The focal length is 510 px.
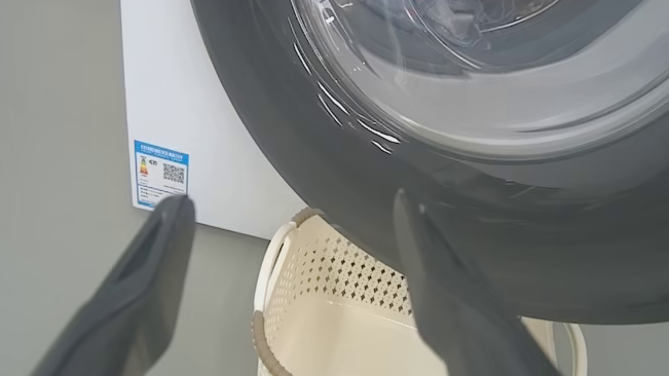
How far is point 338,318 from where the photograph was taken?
59.8cm

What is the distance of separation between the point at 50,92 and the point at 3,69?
0.348ft

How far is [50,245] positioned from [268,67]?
0.357 meters

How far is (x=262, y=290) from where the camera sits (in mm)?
440

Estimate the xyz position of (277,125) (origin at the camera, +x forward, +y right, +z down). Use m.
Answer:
(0.422, -0.047, -0.052)

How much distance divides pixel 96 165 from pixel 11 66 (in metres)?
0.290

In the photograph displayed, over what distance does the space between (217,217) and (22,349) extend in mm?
234

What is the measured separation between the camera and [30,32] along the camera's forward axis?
855 mm

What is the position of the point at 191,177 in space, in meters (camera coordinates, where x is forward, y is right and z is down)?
(0.568, -0.161, -0.012)

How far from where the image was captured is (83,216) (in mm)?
612

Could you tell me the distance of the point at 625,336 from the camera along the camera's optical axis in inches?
25.39

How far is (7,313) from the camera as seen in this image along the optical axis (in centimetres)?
50.9

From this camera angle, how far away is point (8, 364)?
18.72 inches

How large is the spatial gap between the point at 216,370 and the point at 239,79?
0.964 ft

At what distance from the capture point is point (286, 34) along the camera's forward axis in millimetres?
406

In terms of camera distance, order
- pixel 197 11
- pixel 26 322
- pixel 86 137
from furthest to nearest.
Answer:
pixel 86 137 > pixel 26 322 > pixel 197 11

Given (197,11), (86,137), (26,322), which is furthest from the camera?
(86,137)

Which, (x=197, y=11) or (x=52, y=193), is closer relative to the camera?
(x=197, y=11)

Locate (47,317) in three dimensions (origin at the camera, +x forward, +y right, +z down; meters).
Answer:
(0.515, -0.290, 0.132)

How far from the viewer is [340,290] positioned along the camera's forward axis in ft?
1.966

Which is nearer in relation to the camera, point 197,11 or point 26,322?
point 197,11

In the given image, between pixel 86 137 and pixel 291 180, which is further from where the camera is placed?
pixel 86 137

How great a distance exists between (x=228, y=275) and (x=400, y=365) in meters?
0.215
